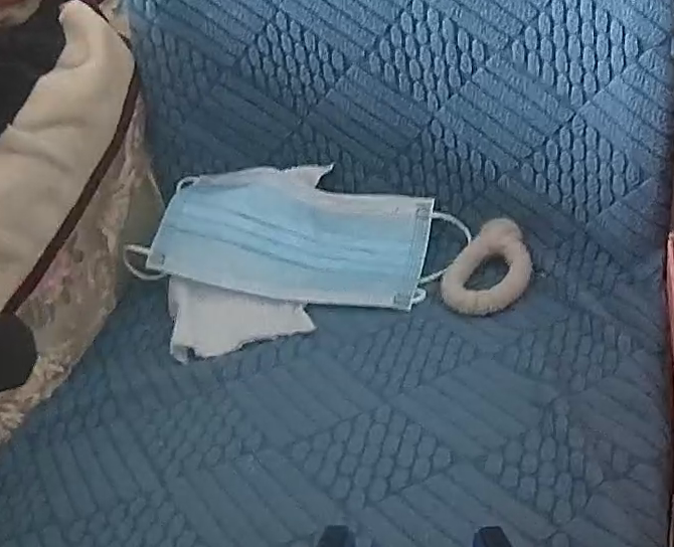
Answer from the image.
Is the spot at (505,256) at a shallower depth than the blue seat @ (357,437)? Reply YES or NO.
NO.
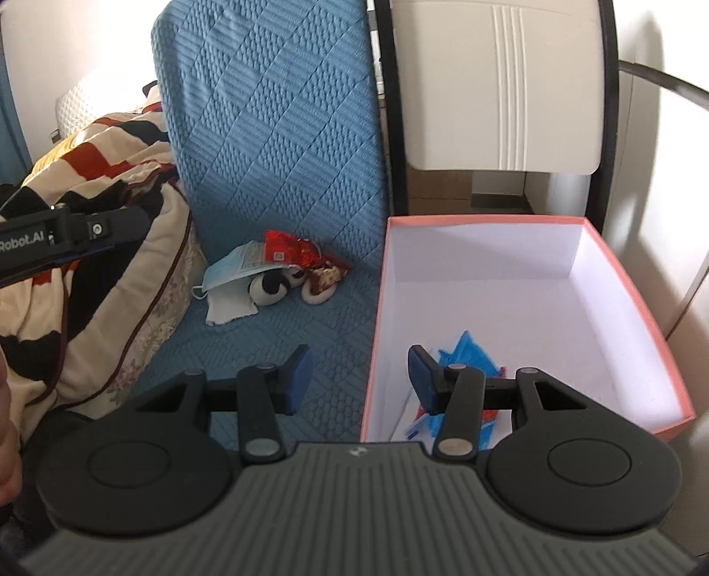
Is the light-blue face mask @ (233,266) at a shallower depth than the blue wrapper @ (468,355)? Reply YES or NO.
NO.
